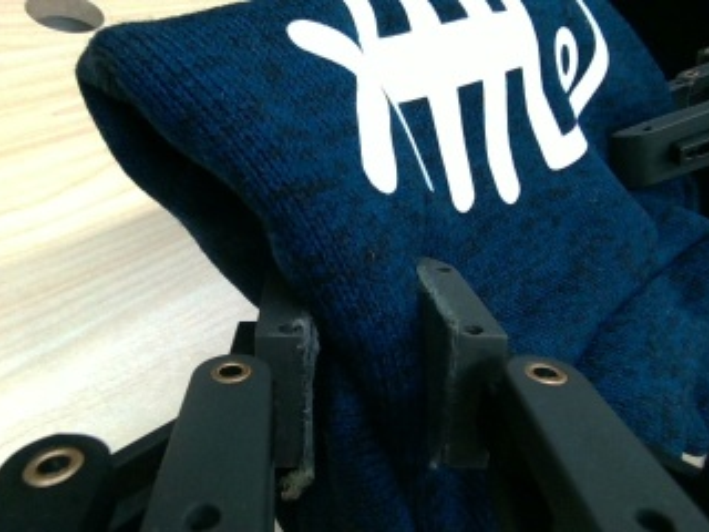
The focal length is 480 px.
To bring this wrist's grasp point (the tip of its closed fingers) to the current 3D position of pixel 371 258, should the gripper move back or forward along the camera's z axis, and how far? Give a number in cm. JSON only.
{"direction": "back", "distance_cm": 3.0}

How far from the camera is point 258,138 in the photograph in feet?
0.250

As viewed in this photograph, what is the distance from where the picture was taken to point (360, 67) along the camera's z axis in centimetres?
9.5

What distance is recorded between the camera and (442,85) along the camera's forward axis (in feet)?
0.371

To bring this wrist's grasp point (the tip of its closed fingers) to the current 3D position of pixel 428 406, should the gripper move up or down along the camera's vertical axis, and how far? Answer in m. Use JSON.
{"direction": "down", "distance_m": 0.017}

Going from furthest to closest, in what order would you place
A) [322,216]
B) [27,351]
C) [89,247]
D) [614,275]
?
[89,247]
[27,351]
[614,275]
[322,216]

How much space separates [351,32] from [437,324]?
0.196ft

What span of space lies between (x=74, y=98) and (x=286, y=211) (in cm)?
27.4

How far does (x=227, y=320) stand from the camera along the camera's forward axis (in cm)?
23.5

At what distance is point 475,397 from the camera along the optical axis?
0.256ft

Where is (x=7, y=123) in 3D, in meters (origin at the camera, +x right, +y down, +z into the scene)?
(-0.192, -0.079, 0.250)

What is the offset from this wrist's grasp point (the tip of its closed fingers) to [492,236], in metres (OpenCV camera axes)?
(0.034, -0.015, 0.009)

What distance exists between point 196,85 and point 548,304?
0.101 metres

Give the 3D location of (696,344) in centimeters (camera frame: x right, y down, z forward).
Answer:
(9.9, 2.3, 14.7)

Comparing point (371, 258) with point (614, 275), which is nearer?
point (371, 258)

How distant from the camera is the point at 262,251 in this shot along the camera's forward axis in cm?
9.6

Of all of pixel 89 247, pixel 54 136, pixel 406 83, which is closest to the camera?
pixel 406 83

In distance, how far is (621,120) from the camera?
0.194 meters

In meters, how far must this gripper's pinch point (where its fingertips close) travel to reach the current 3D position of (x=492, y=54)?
0.074

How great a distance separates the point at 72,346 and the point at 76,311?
1.8 centimetres

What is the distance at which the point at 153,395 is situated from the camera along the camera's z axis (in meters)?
0.200

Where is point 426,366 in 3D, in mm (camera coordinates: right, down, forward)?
(13, 18, 87)

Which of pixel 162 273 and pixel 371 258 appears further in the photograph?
pixel 162 273

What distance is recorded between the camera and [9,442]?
0.554 ft

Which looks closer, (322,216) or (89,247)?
(322,216)

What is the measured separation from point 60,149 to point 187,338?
0.134 m

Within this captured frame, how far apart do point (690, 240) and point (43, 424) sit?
255mm
